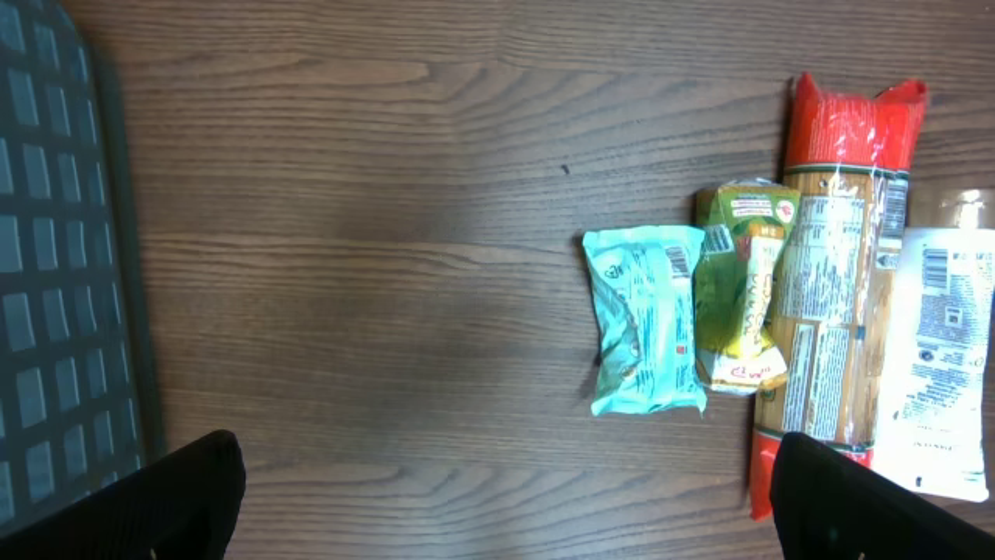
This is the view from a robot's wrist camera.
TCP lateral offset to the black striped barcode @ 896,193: Right 0.258 m
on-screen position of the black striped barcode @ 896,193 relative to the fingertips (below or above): Above
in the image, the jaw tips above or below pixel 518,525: Above
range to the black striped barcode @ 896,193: 0.325 m
